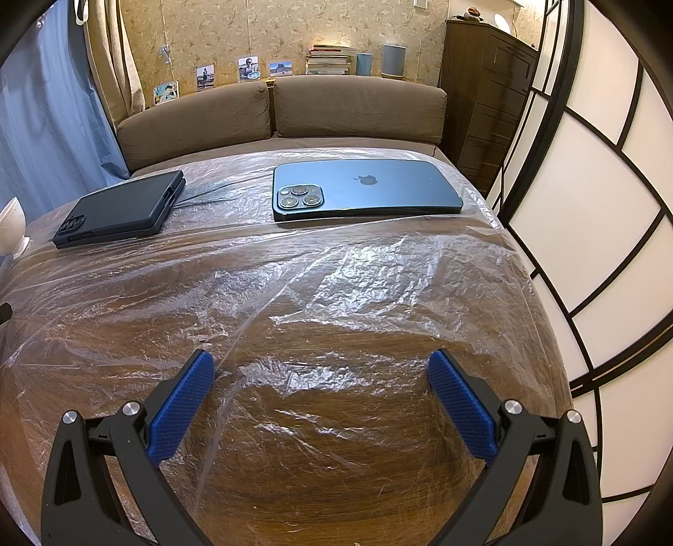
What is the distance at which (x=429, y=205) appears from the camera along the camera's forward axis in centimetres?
17.1

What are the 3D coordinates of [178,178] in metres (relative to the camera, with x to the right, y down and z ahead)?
(-0.126, -0.091, 0.186)

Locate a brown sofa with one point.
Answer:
(278, 114)

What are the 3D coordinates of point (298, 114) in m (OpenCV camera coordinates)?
(-0.132, -0.861, 1.121)

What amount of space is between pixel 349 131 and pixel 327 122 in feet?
0.417

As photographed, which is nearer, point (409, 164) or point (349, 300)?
point (349, 300)

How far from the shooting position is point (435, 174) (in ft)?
0.650

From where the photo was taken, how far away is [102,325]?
12.0 cm

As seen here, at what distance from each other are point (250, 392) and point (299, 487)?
0.157 ft

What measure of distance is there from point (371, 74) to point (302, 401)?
5.506 ft

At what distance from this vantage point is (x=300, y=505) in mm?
76

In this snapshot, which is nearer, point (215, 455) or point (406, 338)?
point (215, 455)

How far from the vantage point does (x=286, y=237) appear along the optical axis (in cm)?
15.8

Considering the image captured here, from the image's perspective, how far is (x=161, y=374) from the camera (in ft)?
0.351

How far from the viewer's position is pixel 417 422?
0.317ft

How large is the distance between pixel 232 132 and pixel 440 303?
140.1cm

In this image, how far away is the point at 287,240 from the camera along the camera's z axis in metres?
0.156

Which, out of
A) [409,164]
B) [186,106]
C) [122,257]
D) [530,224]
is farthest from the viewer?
[186,106]
